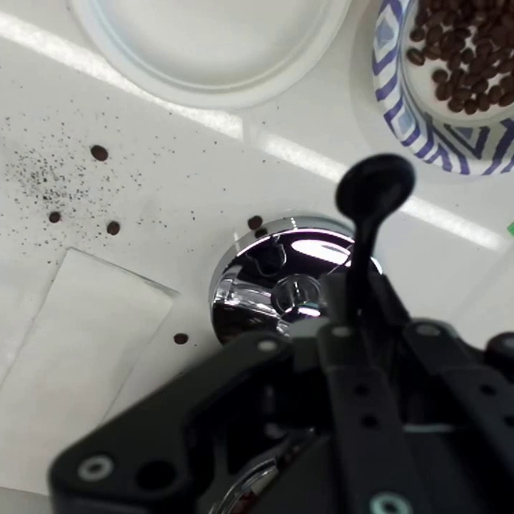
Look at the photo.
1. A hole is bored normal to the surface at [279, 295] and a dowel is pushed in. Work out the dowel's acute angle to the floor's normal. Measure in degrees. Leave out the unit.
8
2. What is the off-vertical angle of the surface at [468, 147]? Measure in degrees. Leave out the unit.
24
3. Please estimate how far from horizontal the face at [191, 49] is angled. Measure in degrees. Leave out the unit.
4
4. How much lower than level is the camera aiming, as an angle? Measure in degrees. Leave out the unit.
60
